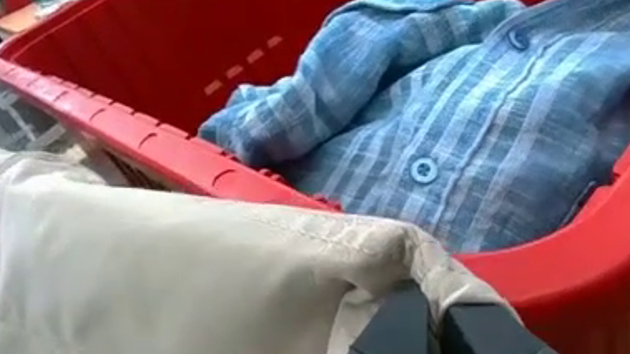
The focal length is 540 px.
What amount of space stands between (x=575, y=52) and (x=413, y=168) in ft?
0.363

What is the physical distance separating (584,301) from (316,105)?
22.9 centimetres

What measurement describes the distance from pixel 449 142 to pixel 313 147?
0.085m

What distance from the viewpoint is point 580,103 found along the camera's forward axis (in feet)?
0.881

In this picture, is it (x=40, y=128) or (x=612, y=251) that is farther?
(x=40, y=128)

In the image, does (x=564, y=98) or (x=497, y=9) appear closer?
(x=564, y=98)

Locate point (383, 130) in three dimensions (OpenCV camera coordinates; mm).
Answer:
(40, -26, 312)

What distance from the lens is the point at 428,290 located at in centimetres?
9.5

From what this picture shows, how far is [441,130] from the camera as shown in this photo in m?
0.291

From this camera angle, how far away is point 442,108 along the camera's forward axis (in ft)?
0.973

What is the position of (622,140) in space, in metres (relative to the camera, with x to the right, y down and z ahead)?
(0.163, -0.020, 0.273)

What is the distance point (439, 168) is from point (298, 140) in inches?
3.46

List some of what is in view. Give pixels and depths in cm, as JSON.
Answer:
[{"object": "striped shirt", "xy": [506, 105], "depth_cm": 27.9}]

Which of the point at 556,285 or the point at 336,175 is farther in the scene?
the point at 336,175

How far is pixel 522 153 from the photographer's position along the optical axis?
0.269 metres

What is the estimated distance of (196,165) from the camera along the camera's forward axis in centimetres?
20.9

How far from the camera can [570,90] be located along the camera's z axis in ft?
0.885

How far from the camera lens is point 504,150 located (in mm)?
272
